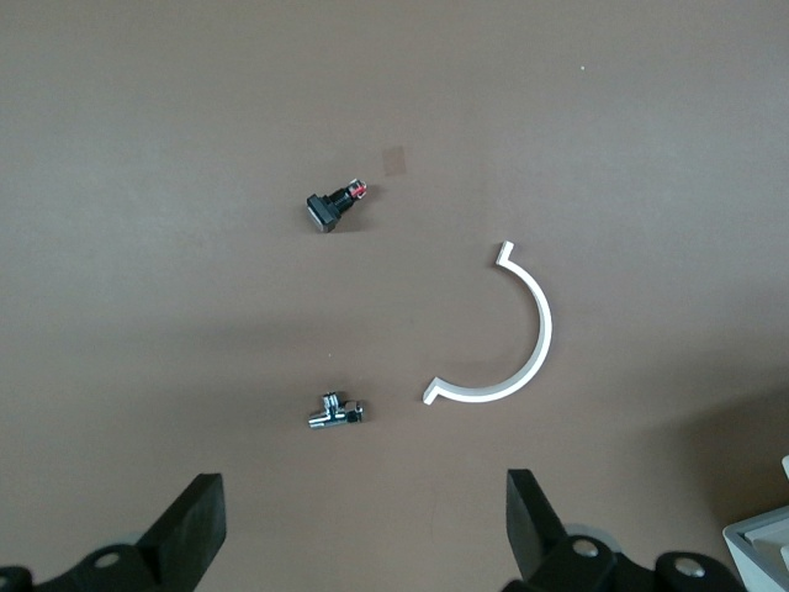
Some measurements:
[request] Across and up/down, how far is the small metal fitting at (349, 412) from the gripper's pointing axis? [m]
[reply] 0.045 to the left, 0.093 down
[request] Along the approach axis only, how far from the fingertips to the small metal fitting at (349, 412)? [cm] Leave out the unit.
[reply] 36.0
